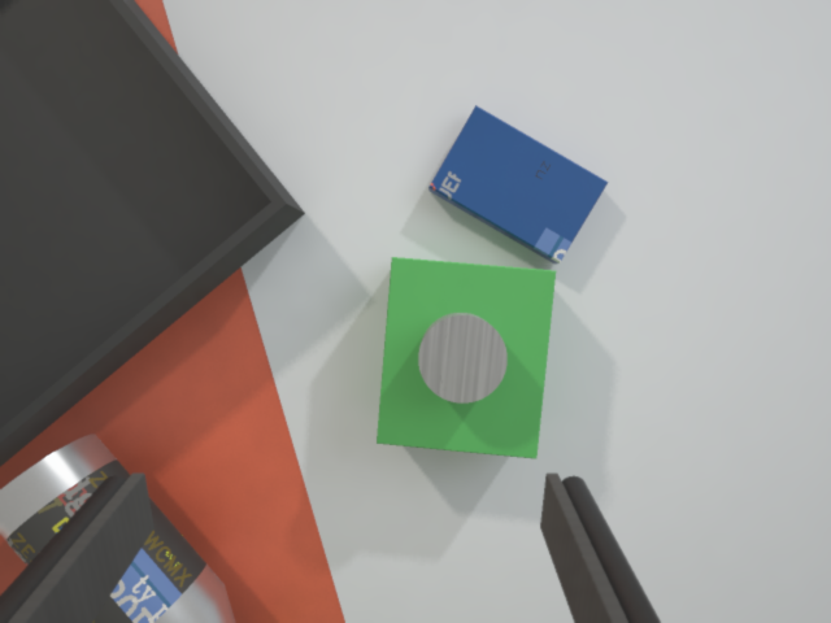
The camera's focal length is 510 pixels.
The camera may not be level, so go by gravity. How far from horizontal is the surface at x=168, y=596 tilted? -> Approx. 52°.
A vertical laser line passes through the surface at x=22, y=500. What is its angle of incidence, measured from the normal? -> Approx. 15°.
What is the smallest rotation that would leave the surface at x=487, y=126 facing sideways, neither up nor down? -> Approx. 90°.
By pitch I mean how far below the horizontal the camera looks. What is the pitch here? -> Approx. 86°.
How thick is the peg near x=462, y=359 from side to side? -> Approx. 32 mm.
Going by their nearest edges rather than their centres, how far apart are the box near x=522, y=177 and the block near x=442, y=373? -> Approx. 6 mm.
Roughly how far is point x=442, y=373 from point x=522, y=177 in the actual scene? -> Approx. 90 mm.
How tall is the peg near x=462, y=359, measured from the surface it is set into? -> Approx. 16 mm.
